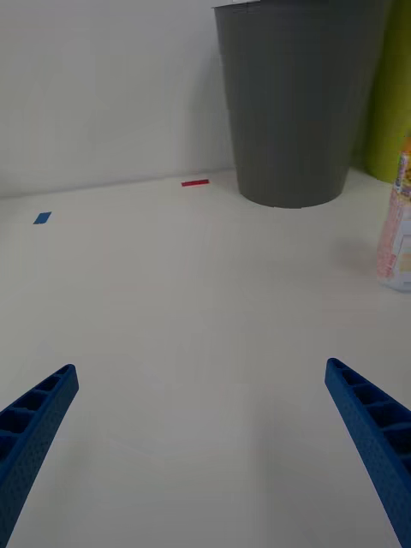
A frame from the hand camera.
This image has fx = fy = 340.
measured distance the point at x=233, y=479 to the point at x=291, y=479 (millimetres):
32
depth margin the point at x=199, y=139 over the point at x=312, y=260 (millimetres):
203
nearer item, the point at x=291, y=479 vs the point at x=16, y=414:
point at x=16, y=414
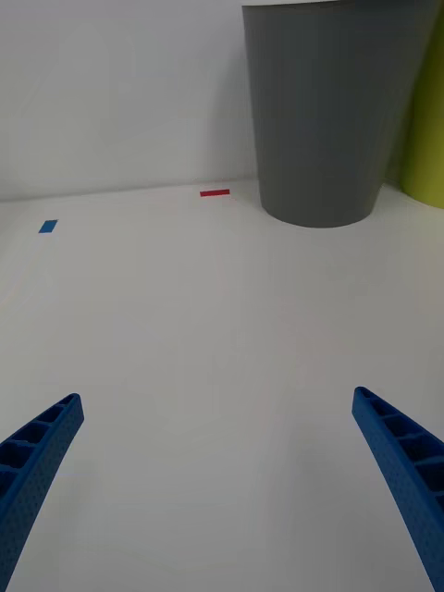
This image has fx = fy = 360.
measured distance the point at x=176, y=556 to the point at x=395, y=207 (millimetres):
473
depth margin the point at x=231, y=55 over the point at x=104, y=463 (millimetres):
250
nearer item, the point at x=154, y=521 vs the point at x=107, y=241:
point at x=154, y=521
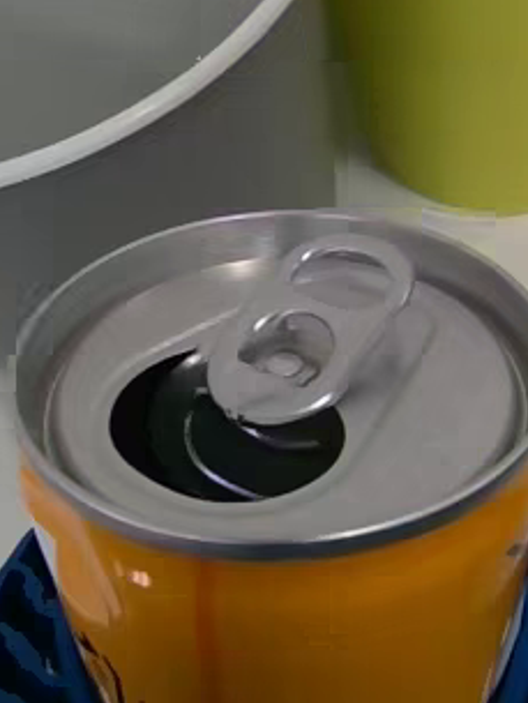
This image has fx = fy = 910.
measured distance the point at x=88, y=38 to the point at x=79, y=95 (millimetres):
32
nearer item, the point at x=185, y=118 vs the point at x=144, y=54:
point at x=185, y=118
